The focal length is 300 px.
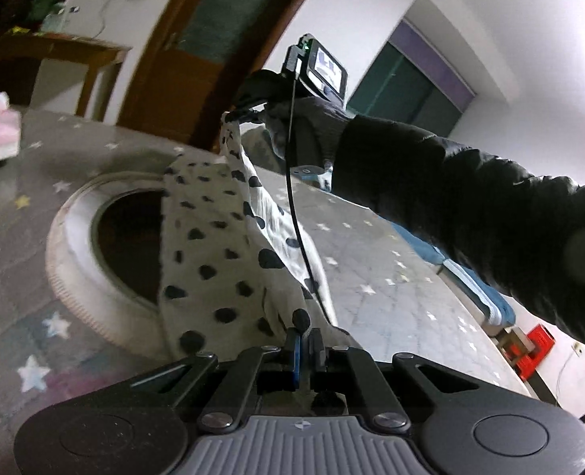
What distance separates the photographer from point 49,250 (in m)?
0.192

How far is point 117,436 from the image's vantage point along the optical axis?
0.145ft

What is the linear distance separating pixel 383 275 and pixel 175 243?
1.138 ft

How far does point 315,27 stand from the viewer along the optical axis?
71.89 inches

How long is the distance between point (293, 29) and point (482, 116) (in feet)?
9.237

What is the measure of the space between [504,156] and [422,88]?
4.243 feet

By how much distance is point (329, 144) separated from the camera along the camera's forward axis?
1.010 feet

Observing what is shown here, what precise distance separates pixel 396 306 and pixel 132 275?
1.167 feet

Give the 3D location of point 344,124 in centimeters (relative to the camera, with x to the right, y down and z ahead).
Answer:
(5.5, -12.2, 30.0)

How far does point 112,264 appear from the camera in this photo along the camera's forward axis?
0.226 metres

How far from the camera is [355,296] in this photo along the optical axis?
1.248ft

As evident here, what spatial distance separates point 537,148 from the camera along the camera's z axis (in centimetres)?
241.7

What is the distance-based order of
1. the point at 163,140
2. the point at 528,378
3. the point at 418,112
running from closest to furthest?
the point at 163,140 → the point at 528,378 → the point at 418,112

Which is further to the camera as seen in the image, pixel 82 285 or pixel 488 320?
pixel 488 320

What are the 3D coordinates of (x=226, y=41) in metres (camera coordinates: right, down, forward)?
(-0.519, -1.521, 1.893)

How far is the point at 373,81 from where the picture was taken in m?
2.894

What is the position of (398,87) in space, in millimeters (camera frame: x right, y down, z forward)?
(1212, -1781, 3009)

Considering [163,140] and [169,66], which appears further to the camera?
[169,66]

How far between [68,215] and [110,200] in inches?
2.62

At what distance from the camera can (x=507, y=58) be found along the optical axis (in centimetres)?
212.6

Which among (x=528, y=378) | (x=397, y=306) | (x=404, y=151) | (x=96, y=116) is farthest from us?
(x=528, y=378)

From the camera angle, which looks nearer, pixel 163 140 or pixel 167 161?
pixel 167 161

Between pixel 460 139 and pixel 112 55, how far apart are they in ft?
12.787
